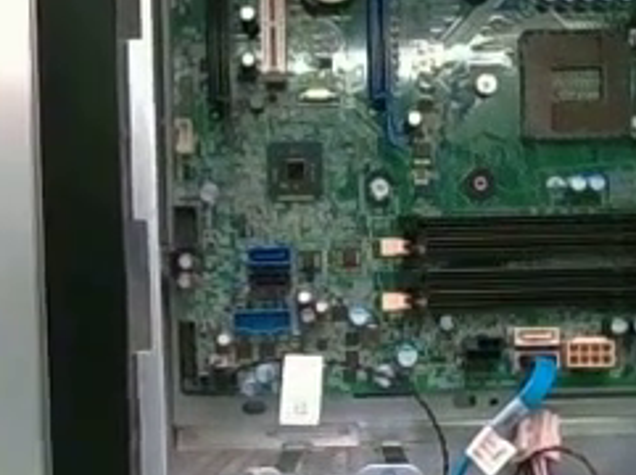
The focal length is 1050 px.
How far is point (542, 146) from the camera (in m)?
0.407
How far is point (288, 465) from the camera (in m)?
0.327
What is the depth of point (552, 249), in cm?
40.3
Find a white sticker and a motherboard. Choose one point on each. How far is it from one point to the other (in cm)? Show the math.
White sticker: at (304, 370), depth ≈ 35.3 cm
Motherboard: at (486, 19), depth ≈ 40.5 cm
Difference in the image plane ≈ 15.2 cm
Depth difference = 40.5 - 35.3 = 5.2 cm
Distance = √(difference in the image plane² + depth difference²) = √(15.2² + 5.2²) = 16.1 cm
